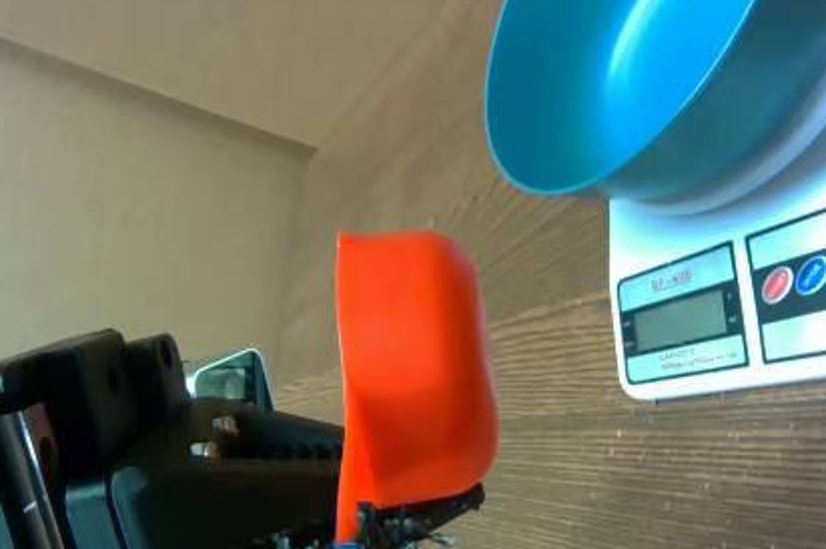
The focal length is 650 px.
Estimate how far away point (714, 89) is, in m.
0.21
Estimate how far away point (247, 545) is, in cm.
13.5
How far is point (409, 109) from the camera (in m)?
0.70
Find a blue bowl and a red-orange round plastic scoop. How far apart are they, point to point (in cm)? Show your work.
Blue bowl: pixel (650, 79), depth ≈ 31.8 cm
Red-orange round plastic scoop: pixel (420, 451), depth ≈ 11.2 cm
Difference across the image ≈ 19.8 cm
Depth difference = 31.8 - 11.2 = 20.6 cm
Total distance = √(difference across the image² + depth difference²) = √(19.8² + 20.6²) = 28.6 cm
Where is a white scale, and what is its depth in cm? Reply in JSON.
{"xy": [802, 275], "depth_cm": 25.4}
